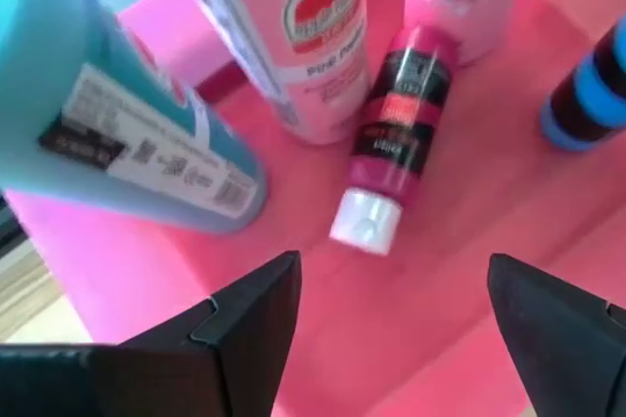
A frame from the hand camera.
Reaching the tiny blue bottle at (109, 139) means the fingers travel 65 millimetres to the left, 42 millimetres up and 15 millimetres back.
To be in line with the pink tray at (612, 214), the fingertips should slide 108 millimetres to the right.
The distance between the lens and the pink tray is 175 millimetres.
